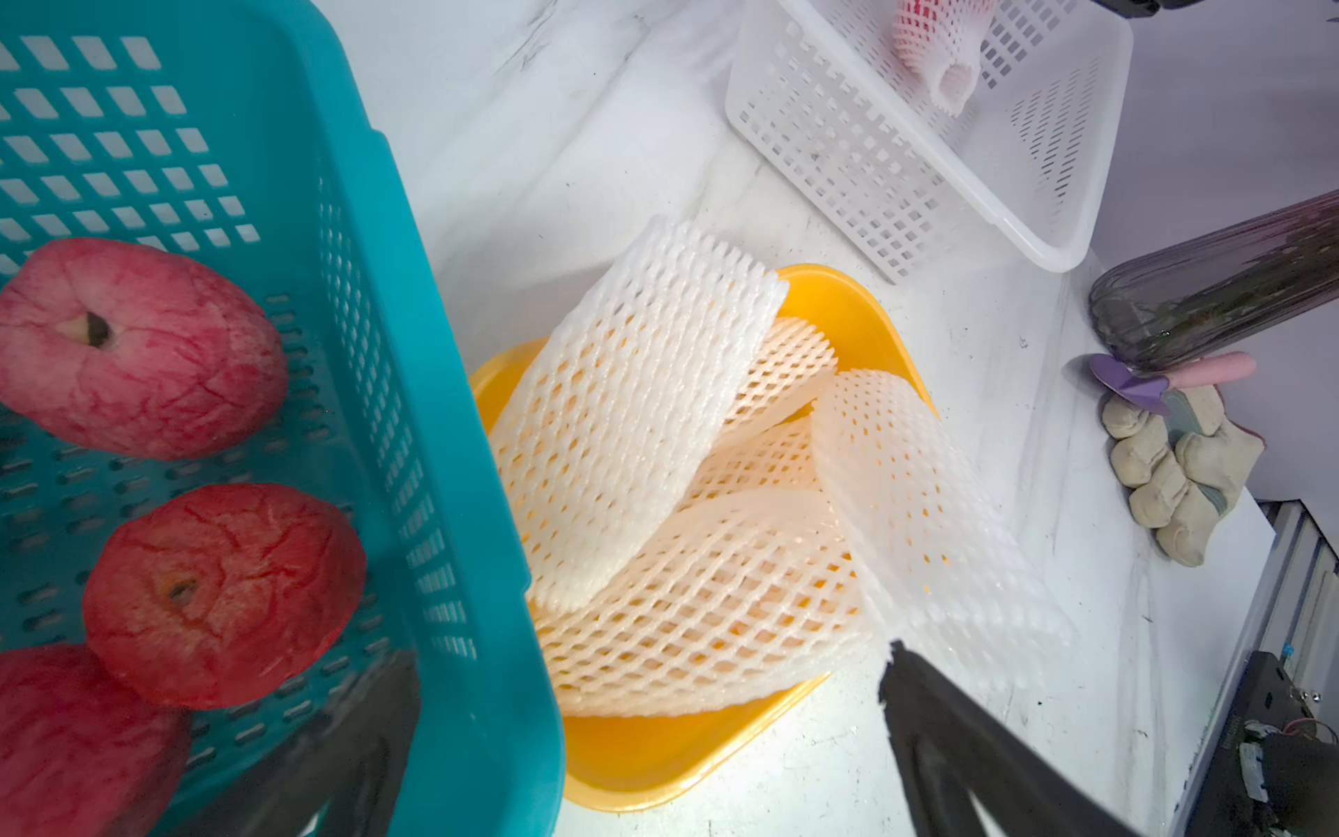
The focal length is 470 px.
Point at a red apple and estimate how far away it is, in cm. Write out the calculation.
Pixel: (141, 353)
Opposite edges: (125, 455), (157, 249)
Apparent span = √((157 - 125)² + (455 - 249)²) = 208 px
Real span ≈ 6.5 cm
Depth = focal length × real span / apparent span = 470 × 6.5 / 208 = 14.7 cm
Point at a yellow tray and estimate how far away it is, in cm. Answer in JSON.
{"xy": [634, 759], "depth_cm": 17.1}
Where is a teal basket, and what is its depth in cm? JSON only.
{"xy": [188, 137], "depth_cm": 16.7}
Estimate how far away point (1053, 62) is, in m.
0.432
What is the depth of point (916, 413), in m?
0.212
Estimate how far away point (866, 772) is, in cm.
25.9
